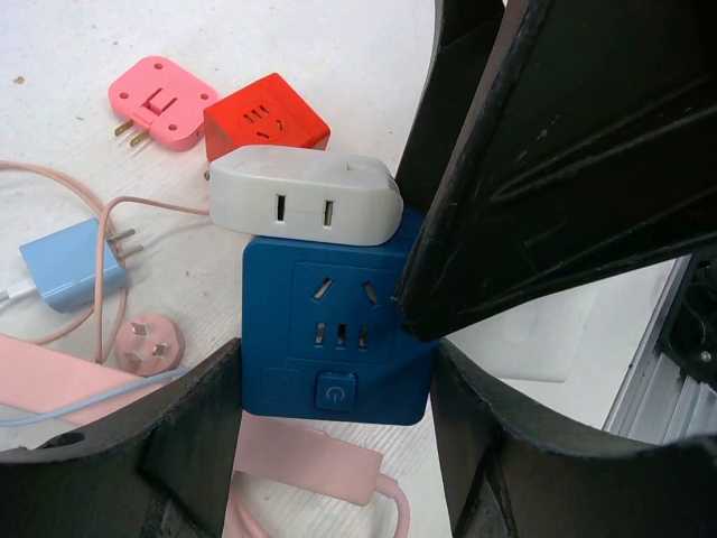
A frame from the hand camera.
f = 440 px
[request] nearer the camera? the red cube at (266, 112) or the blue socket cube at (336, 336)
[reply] blue socket cube
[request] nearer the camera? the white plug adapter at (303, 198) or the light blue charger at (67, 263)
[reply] white plug adapter
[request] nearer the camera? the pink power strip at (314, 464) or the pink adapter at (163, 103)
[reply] pink power strip
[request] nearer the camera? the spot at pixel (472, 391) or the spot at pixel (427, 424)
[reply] spot at pixel (472, 391)
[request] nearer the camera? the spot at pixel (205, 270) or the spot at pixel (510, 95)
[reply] spot at pixel (510, 95)
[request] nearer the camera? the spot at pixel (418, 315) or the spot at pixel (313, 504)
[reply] spot at pixel (418, 315)
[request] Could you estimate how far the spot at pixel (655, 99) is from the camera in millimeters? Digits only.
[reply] 78
